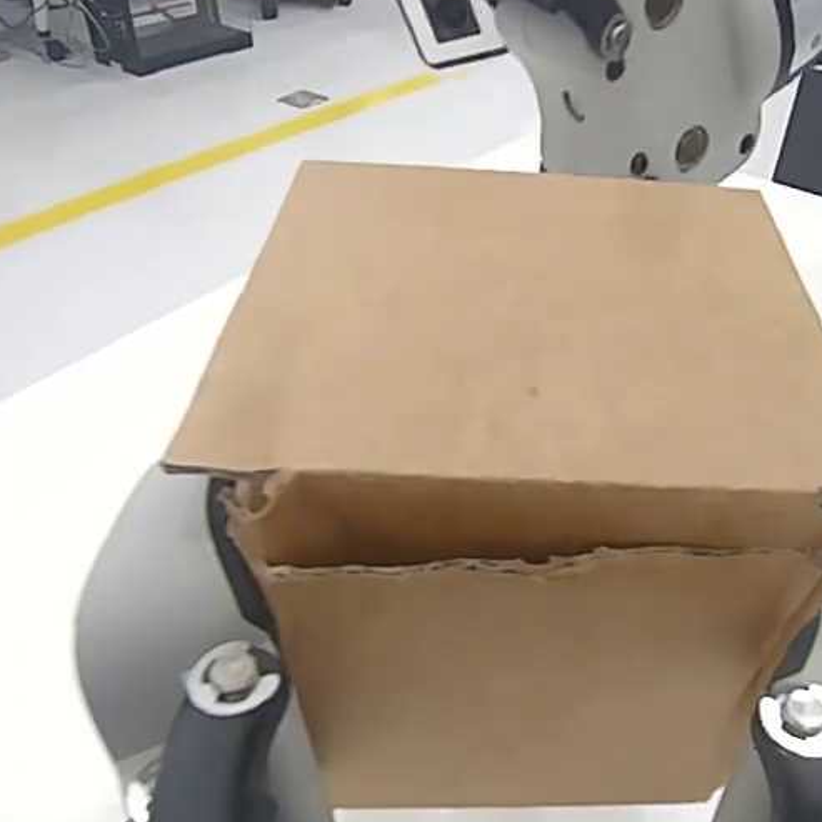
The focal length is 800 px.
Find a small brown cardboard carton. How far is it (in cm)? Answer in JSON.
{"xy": [551, 449], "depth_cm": 9.3}
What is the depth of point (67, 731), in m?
0.238
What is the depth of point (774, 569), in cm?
9.8
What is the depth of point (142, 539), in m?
0.097
